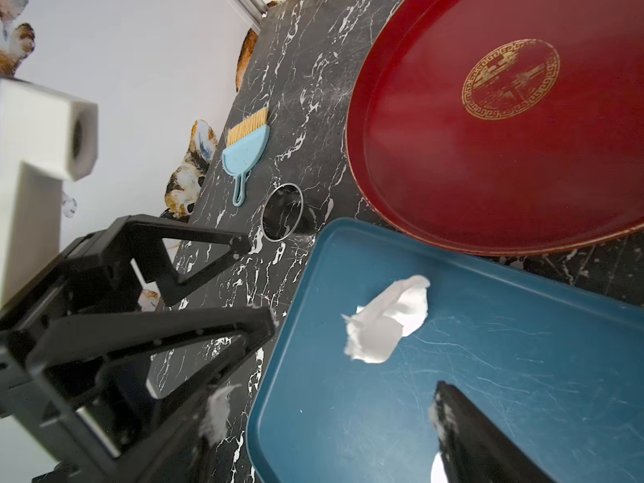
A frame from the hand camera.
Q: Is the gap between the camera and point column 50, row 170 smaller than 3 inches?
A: no
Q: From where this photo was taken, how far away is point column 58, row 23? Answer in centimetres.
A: about 44.2 centimetres
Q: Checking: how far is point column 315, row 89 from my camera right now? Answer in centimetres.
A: about 41.8 centimetres
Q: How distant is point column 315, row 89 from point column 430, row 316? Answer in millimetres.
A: about 351 millimetres
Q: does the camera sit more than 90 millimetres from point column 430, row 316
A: yes
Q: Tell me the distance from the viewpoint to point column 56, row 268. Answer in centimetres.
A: about 13.8 centimetres
